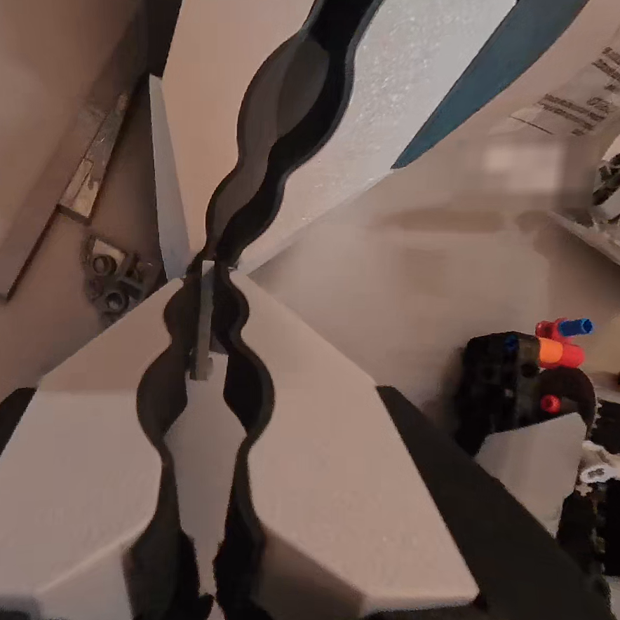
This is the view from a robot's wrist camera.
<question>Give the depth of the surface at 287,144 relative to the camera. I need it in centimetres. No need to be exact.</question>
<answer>14 centimeters.</answer>
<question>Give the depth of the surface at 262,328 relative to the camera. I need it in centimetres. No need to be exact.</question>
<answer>11 centimeters.</answer>
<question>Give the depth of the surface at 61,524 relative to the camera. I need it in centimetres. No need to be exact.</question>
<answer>7 centimeters.</answer>
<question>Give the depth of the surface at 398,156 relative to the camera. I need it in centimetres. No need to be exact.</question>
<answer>14 centimeters.</answer>
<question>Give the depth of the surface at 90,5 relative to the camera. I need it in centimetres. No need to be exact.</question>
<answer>17 centimeters.</answer>
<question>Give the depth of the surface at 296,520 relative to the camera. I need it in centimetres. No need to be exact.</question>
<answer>7 centimeters.</answer>
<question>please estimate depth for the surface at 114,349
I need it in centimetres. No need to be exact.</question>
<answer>10 centimeters.</answer>
